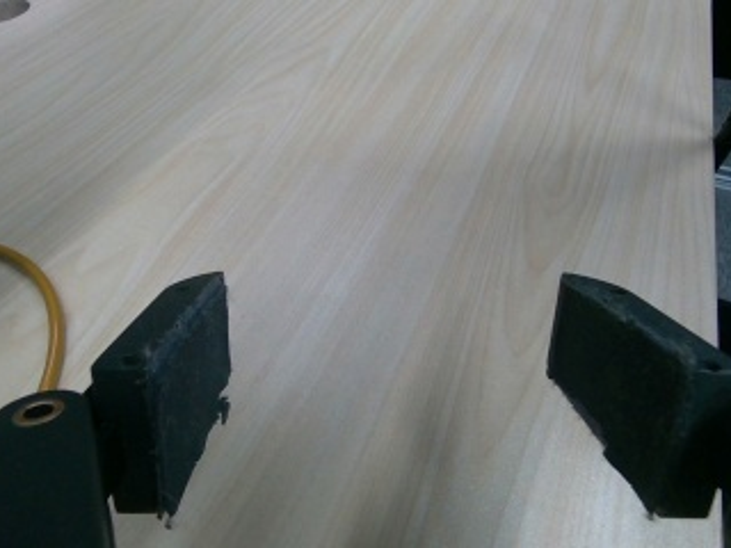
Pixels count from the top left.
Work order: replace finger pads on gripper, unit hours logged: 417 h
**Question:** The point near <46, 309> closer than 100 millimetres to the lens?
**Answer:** no

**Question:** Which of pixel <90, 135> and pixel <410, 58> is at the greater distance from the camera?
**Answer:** pixel <410, 58>

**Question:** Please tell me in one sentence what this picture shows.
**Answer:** Two dark, worn gripper fingers are spread over a bare, pale wood-grain surface, with a curved yellowish cable or tube at the left edge.

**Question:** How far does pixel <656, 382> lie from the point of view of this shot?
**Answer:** about 75 millimetres

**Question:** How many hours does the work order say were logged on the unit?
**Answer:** The work order lists 417 h.

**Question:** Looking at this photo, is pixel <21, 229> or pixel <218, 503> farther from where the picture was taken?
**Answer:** pixel <21, 229>

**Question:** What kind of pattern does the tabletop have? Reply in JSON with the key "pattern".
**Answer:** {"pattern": "wood grain"}

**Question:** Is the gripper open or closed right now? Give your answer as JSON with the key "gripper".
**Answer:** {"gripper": "open"}

